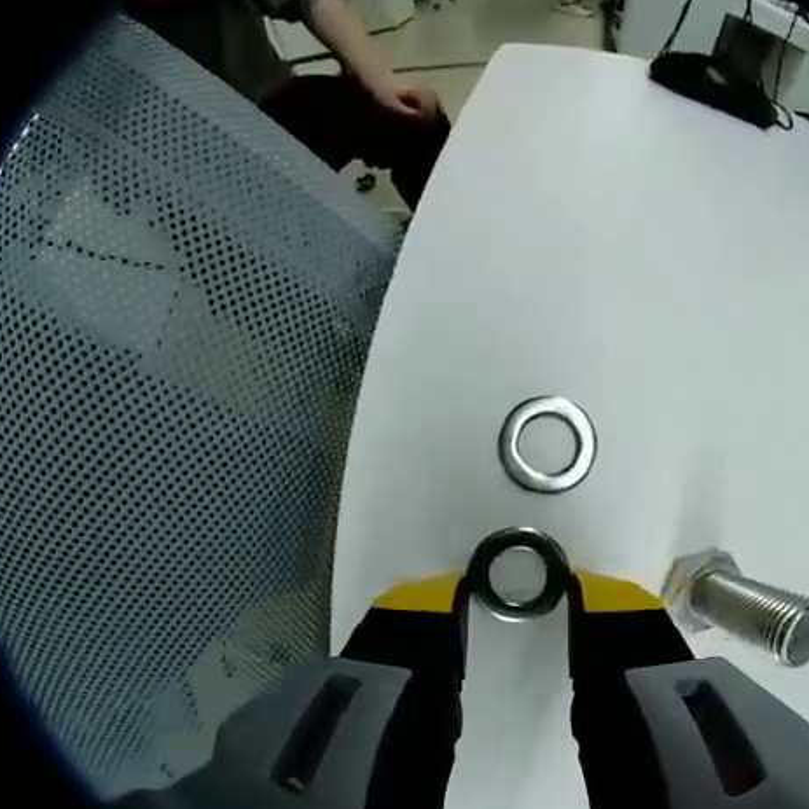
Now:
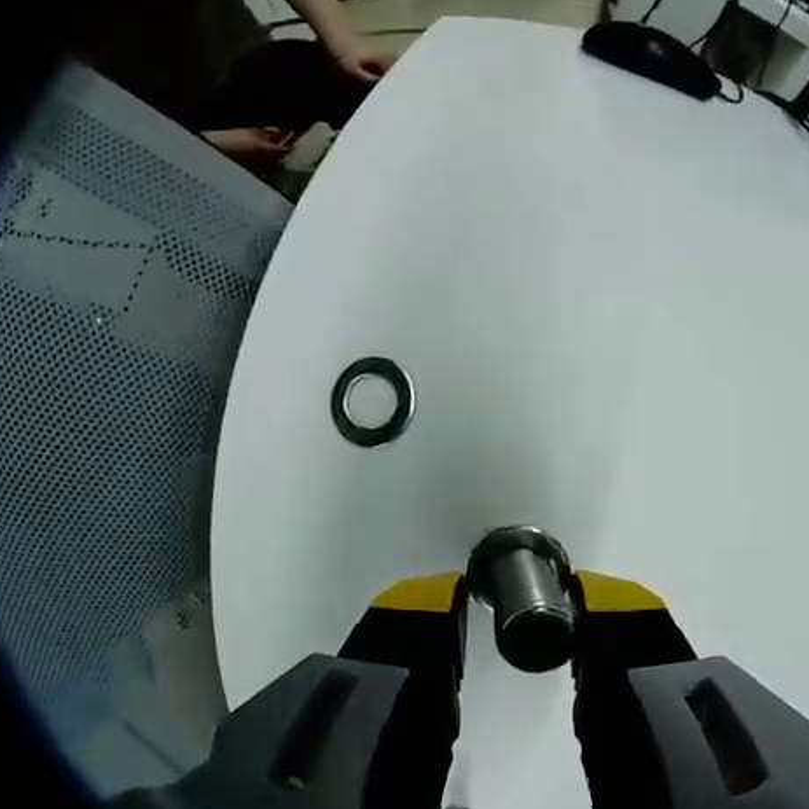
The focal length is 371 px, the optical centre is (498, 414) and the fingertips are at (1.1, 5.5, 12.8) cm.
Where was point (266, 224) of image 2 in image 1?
[373, 249]
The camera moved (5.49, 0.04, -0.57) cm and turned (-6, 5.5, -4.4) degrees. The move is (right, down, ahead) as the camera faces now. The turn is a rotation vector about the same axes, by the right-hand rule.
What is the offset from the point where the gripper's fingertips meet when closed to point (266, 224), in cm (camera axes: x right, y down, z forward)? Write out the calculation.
Match in image 1: (373, 249)
Lens distortion: too large to triangulate
Estimated depth ≈ 15.4 cm
Right of the camera ≈ -12.7 cm
Down from the camera ≈ -10.5 cm
From the fingertips = (right, down, depth) - fingertips = (-12.7, -10.5, 15.4) - (1.1, 5.5, 12.8) = (-13.8, -16.0, 2.6) cm
If I closed now, would that point be between the fingertips? no
